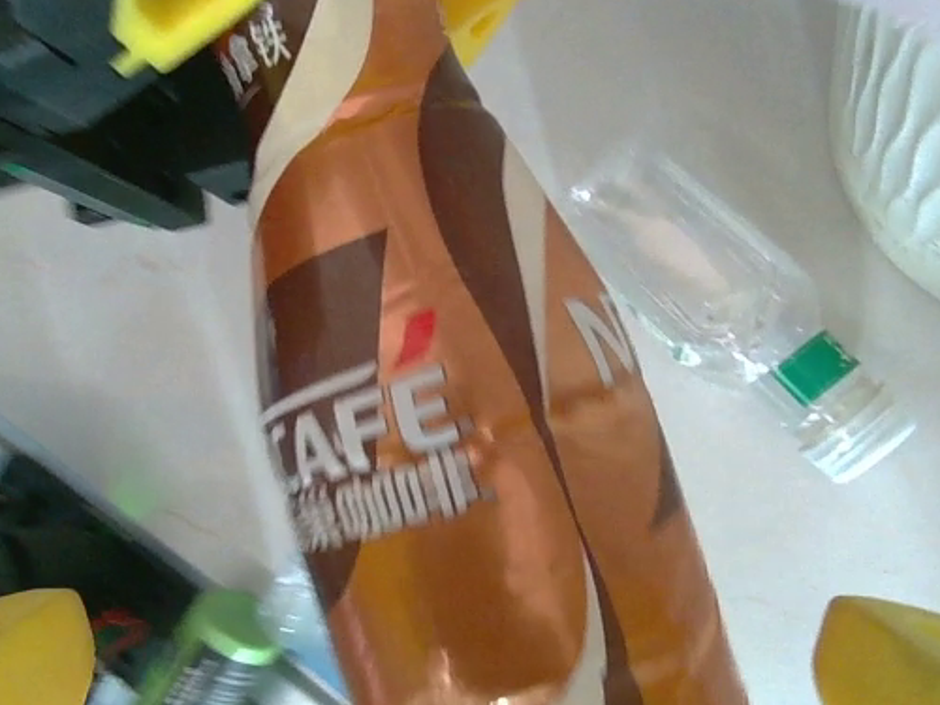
how far to strafe and how far to raise or lower to aim at the brown-orange bottle at (467, 482)
right 0.1 centimetres, then up 1.9 centimetres
How far forward, along the gripper's axis, is the brown-orange bottle at (467, 482) from the tips of the jaws?
0.6 centimetres
